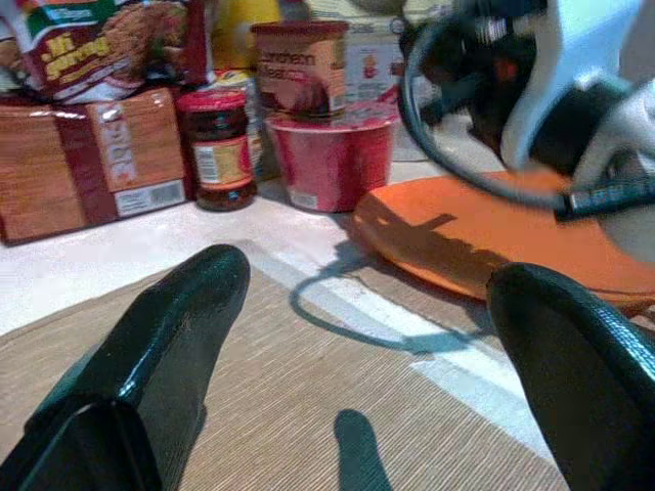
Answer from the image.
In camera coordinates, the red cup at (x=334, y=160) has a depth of 14.3in.
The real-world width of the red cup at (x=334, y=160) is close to 4.0in.
